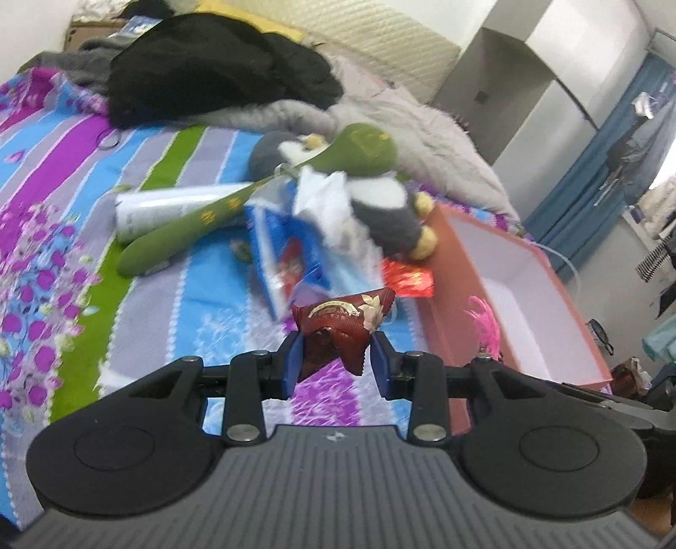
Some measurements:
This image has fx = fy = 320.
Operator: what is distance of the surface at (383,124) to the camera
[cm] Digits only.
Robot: 77.6
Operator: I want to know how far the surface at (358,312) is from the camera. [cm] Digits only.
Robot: 15.9
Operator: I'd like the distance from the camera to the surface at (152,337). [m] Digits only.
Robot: 0.267
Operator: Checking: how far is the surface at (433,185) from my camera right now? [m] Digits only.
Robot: 0.788
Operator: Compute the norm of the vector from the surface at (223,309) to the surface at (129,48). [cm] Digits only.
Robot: 69.4
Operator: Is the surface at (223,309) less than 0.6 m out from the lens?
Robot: yes
